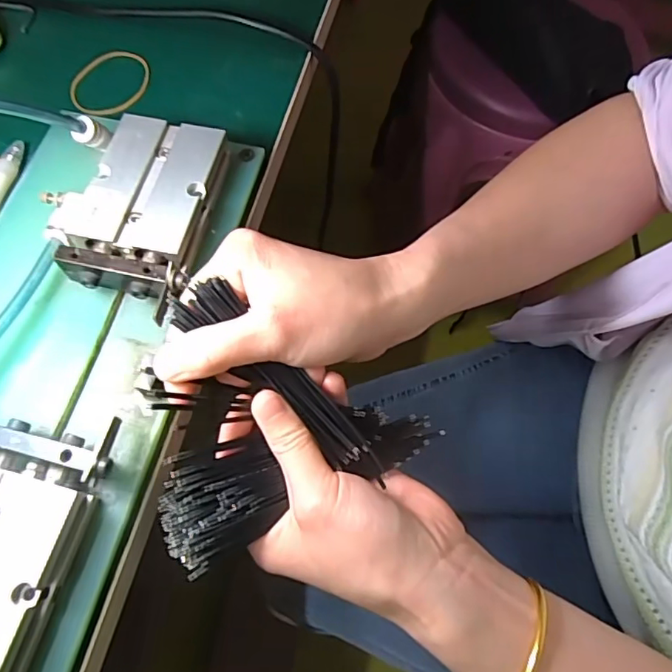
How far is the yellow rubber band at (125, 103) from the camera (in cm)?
31.9
